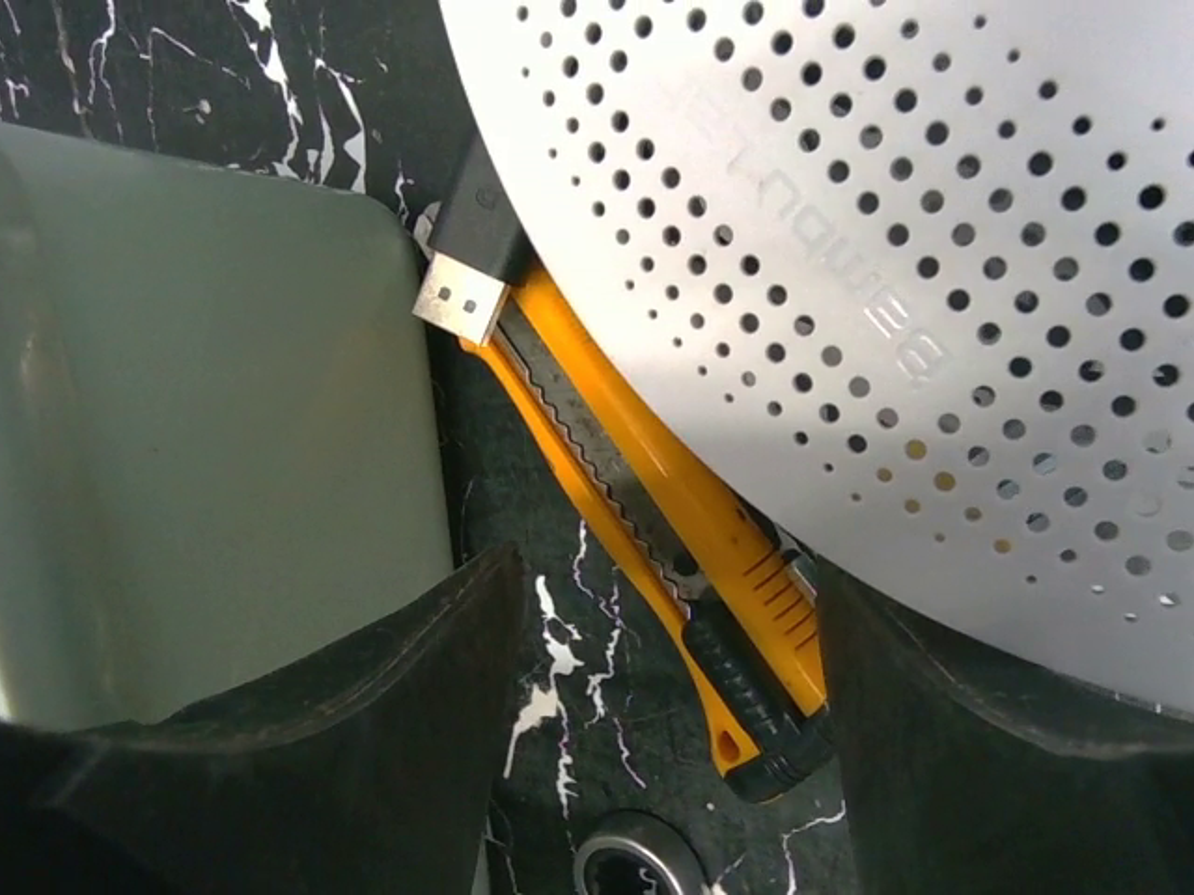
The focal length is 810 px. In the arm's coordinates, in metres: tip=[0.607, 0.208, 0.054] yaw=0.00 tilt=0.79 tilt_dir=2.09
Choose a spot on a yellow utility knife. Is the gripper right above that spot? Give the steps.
Yellow utility knife: at (668, 504)
Spot straight below the gripper: (692, 541)
Error right in the picture ≈ -0.005 m
Error up in the picture ≈ 0.007 m
Picture right, in the arm's axes = (cos(yaw), sin(yaw)) = (cos(0.00), sin(0.00)) = (1.000, 0.000)
Picture up, in the arm's axes = (-sin(yaw), cos(yaw)) = (0.000, 1.000)
Move = error right × picture right + error up × picture up = -0.005 × (1.000, 0.000) + 0.007 × (0.000, 1.000) = (-0.005, 0.007) m
Target = tip + move = (0.607, 0.208) + (-0.005, 0.007) = (0.602, 0.215) m
Distance to move = √((-0.005)² + 0.007²) = 0.009 m
Lined up (within 0.02 m)? 0.009 < 0.02, so yes
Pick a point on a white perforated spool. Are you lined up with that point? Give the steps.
White perforated spool: at (1041, 280)
Spot straight below the gripper: (692, 541)
Error right in the picture ≈ 0.060 m
Error up in the picture ≈ 0.050 m
Picture right, in the arm's axes = (cos(yaw), sin(yaw)) = (cos(0.00), sin(0.00)) = (1.000, 0.000)
Picture up, in the arm's axes = (-sin(yaw), cos(yaw)) = (0.000, 1.000)
Move = error right × picture right + error up × picture up = 0.060 × (1.000, 0.000) + 0.050 × (0.000, 1.000) = (0.060, 0.050) m
Target = tip + move = (0.607, 0.208) + (0.060, 0.050) = (0.667, 0.258) m
Distance to move = √(0.060² + 0.050²) = 0.078 m
Lined up (within 0.02 m)? 0.078 ≥ 0.02, so no
